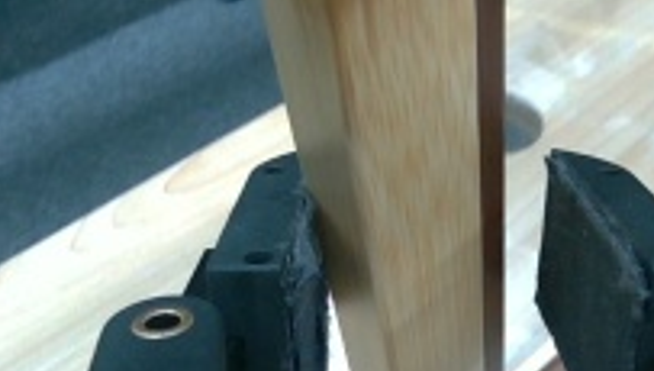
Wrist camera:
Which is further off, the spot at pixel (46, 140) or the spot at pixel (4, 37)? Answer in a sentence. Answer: Comparing how far the spot at pixel (46, 140) and the spot at pixel (4, 37) are from the camera, the farther is the spot at pixel (4, 37).
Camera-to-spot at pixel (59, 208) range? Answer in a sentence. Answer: The camera is separated from the spot at pixel (59, 208) by 4.2 feet.
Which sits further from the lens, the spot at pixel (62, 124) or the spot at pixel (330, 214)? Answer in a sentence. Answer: When the spot at pixel (330, 214) and the spot at pixel (62, 124) are compared by camera distance, the farther is the spot at pixel (62, 124).
